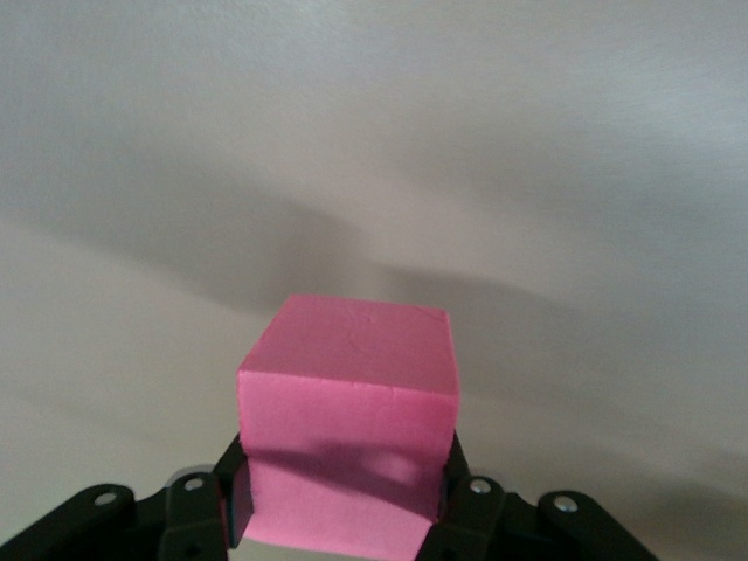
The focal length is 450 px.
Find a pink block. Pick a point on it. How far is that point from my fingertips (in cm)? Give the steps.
Where the fingertips would meet: pixel (349, 456), depth ≈ 16.4 cm
Pink block: pixel (348, 394), depth ≈ 11.4 cm
Forward = object depth - fingertip depth = 11.4 - 16.4 = -5.0 cm
Right of the fingertips ≈ 0.3 cm
Down from the fingertips ≈ -3.5 cm
Straight-line distance = √(forward² + right² + down²) = √((-5.0)² + 0.3² + (-3.5)²) = 6.1 cm
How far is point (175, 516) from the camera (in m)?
0.10
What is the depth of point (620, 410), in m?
0.27
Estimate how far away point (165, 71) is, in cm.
20.8
